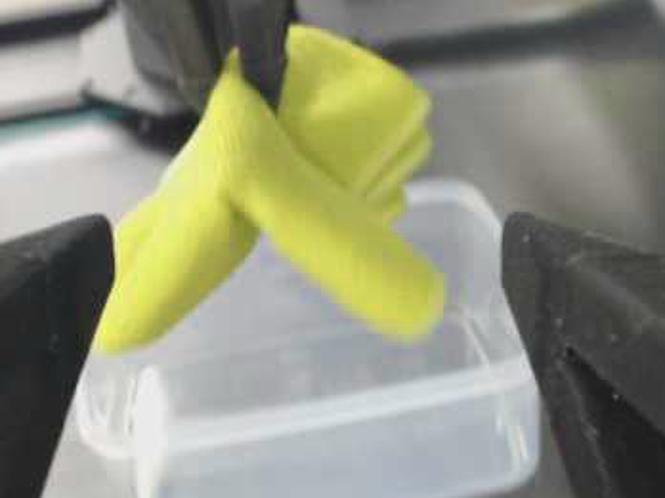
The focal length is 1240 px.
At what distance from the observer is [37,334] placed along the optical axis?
12.8 cm

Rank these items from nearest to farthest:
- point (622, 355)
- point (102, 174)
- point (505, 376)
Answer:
1. point (622, 355)
2. point (505, 376)
3. point (102, 174)

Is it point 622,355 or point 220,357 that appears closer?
point 622,355

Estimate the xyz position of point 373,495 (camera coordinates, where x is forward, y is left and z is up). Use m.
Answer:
(0.506, -0.016, -0.099)

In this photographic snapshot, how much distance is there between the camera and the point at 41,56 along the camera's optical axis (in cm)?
85.1

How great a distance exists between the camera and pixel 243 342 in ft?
1.94

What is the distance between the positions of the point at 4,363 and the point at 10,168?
643mm

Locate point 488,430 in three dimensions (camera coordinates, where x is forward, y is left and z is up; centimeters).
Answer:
(49.9, -6.2, -7.2)

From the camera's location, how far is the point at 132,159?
28.83 inches

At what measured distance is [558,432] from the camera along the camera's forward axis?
0.448 ft

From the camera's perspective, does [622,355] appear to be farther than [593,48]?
No

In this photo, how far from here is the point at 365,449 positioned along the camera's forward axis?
0.49 meters

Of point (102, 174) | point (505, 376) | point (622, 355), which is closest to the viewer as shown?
point (622, 355)

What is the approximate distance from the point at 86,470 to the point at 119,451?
6.7cm

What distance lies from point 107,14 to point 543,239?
78.8 centimetres

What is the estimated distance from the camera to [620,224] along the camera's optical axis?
2.113ft

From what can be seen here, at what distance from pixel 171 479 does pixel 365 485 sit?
0.08m

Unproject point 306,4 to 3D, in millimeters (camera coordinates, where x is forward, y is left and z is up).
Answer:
(853, 18, 169)

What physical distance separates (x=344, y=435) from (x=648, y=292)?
14.82 inches

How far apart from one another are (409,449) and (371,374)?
3.13 inches

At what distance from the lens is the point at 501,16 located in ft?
2.71

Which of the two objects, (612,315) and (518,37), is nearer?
(612,315)

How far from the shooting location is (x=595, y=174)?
67.9 cm
